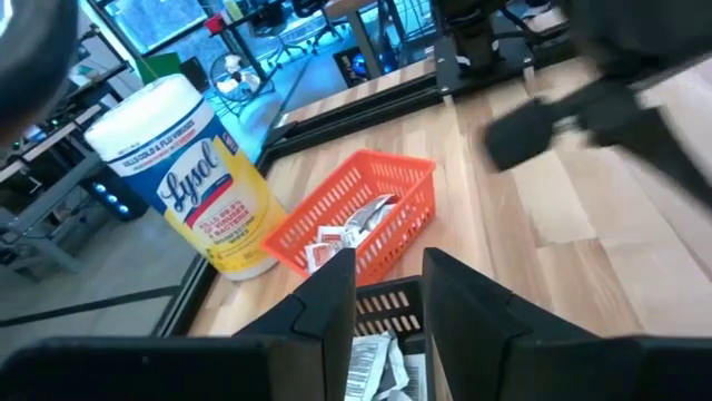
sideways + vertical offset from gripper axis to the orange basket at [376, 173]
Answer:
0.9cm to the right, 5.1cm down
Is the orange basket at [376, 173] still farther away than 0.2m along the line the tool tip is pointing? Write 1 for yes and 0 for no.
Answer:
1
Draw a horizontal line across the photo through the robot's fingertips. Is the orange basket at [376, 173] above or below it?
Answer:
above
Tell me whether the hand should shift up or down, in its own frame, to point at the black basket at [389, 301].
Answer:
down
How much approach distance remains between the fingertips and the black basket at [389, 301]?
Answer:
12.6cm
